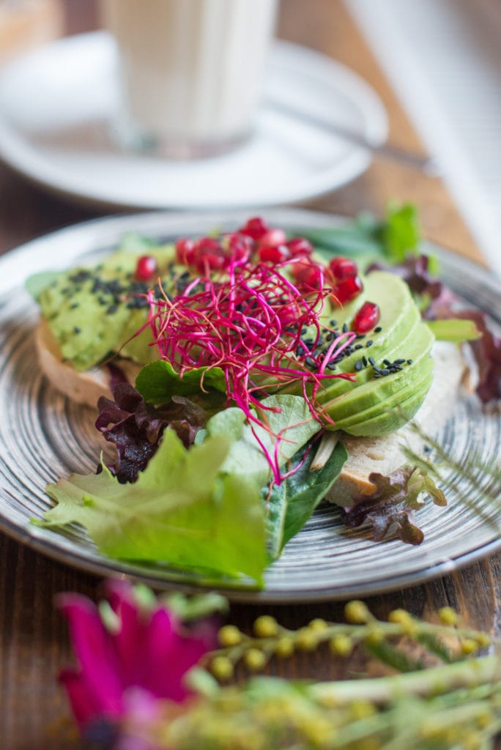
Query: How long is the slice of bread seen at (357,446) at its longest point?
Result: approximately 6.5 in
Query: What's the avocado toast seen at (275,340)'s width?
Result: approximately 6.1 in
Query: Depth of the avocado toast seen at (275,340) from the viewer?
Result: approximately 19.4 in
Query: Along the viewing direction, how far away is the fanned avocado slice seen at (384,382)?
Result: approximately 18.9 in
